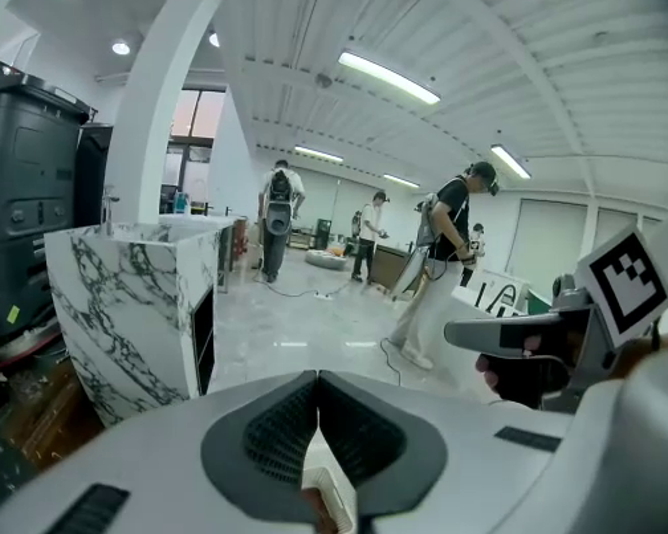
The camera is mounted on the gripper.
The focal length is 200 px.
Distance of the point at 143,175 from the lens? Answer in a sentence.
The depth of the point at 143,175 is 0.68m.
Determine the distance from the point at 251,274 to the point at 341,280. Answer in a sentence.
The distance of the point at 251,274 from the point at 341,280 is about 1.60m.
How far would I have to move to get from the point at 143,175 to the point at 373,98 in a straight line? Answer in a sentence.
The actual distance between the point at 143,175 and the point at 373,98 is close to 3.08m.
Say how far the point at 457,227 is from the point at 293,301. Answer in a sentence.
The distance from the point at 457,227 to the point at 293,301 is 1.77m.
